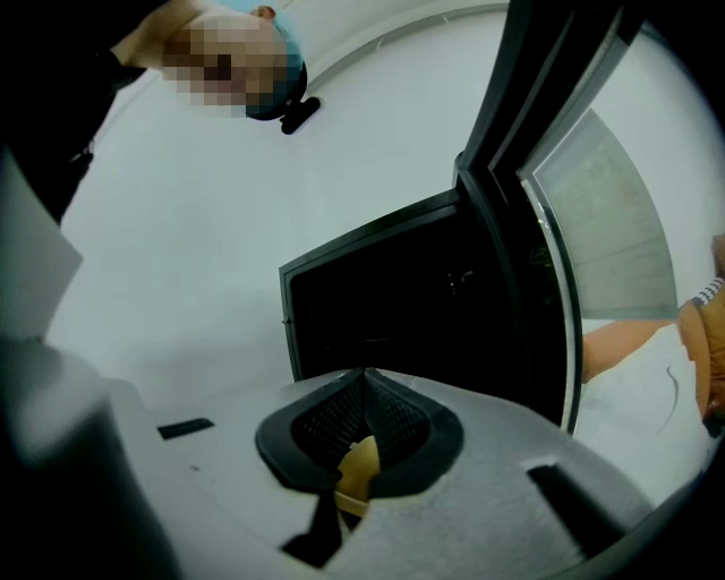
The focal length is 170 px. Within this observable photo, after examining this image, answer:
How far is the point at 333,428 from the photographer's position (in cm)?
7.4

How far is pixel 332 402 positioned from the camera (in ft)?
0.24

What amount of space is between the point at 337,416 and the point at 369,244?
0.15 meters

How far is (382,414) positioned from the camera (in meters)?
0.09

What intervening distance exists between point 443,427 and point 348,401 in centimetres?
5.5

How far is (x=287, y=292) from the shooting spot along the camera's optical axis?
252mm

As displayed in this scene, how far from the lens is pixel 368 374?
99 mm

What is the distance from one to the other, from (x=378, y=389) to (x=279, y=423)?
5.5 cm

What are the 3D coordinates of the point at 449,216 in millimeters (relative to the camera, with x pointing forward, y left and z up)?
(140, -76, 63)

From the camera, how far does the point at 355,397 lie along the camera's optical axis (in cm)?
9.4

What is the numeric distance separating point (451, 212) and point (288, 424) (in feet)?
0.60

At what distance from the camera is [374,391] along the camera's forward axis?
93mm

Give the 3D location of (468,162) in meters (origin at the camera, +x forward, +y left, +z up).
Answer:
(0.095, -0.074, 0.089)

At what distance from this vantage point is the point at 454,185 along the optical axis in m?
0.14
